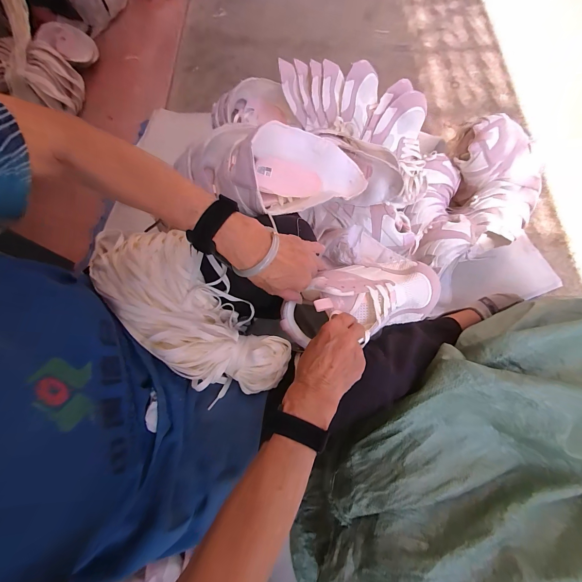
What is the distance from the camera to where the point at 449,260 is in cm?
66.5

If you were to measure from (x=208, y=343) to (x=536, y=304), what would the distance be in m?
0.587

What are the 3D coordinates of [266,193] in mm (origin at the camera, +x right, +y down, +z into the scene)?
(-41, -161, 472)

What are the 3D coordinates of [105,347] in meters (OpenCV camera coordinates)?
(-0.198, 0.060, 0.304)

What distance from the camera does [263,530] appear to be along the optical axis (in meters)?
0.230

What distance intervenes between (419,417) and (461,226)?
46.5 cm

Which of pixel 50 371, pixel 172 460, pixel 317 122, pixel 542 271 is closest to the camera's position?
pixel 50 371

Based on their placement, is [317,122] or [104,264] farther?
[317,122]

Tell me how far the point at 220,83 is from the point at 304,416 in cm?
139.2

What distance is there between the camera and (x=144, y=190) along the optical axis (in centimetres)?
28.0

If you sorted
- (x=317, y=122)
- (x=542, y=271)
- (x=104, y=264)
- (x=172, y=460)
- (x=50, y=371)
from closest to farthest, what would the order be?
(x=50, y=371), (x=172, y=460), (x=104, y=264), (x=317, y=122), (x=542, y=271)

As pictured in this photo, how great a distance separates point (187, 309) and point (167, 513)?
0.234m

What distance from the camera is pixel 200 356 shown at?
35.3 cm

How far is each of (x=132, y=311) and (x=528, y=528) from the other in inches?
25.15

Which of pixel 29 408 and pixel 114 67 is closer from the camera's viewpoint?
pixel 29 408

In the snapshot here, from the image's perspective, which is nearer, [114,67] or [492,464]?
[492,464]

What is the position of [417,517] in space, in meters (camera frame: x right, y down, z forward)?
(0.196, 0.352, 0.443)

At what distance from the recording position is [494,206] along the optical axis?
28.36 inches

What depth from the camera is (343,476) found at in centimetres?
51.0

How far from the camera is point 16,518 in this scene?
17.8cm

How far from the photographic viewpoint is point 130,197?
0.280 metres

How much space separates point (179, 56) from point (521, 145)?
1372 mm

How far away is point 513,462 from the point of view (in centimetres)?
46.2
